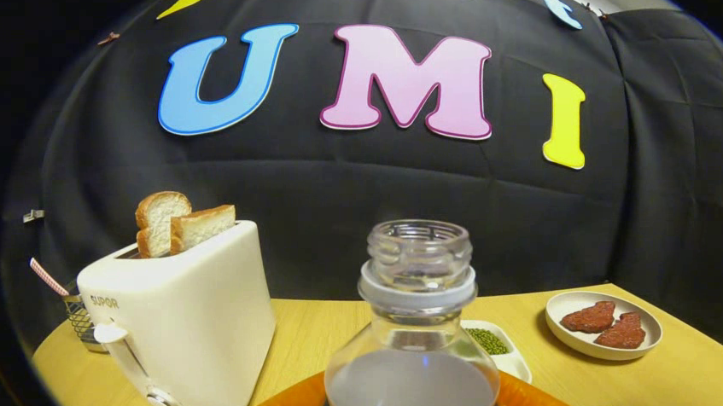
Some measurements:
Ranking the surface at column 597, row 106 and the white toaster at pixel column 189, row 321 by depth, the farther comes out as the surface at column 597, row 106.
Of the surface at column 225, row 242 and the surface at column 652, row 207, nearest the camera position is the surface at column 225, row 242.
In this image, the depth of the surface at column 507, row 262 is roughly 57 centimetres.
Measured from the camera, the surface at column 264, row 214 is 51 centimetres away.
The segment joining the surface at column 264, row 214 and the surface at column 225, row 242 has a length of 29 centimetres.
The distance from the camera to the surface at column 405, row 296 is 7 centimetres.
